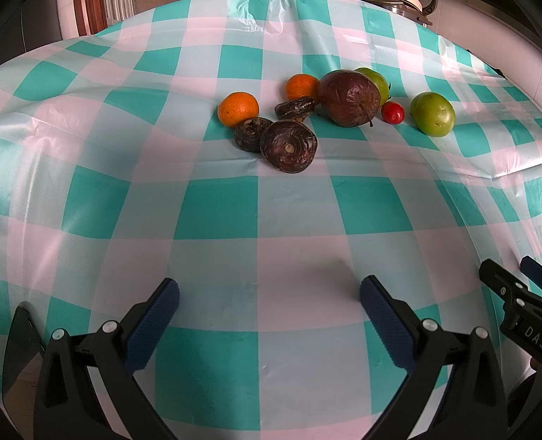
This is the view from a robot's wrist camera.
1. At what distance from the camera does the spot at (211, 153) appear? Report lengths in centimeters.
18.9
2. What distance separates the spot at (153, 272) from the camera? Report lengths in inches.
4.8
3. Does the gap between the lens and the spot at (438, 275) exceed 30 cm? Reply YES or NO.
NO
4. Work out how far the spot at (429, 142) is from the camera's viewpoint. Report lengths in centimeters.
21.6
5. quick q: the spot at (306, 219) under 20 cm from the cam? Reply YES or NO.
YES
